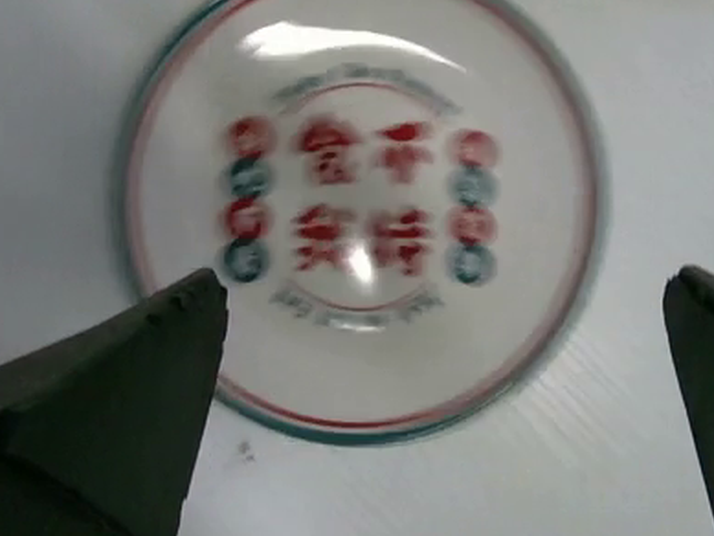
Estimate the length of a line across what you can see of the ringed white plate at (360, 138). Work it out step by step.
Physical size ≈ 17.9 cm
Opposite edges: (213, 1), (513, 384)
Size in pixels = √((513 - 213)² + (384 - 1)²) = 487 px
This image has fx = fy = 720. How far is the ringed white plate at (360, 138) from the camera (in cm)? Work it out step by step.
Depth = focal length · physical size / size in pixels = 720 · 17.9 / 487 = 26.5 cm
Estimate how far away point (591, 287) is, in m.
0.30
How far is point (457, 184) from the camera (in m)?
0.28
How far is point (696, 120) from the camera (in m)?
0.31
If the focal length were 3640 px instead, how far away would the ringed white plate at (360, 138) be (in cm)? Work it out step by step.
Depth = focal length · physical size / size in pixels = 3640 · 17.9 / 487 = 133.8 cm
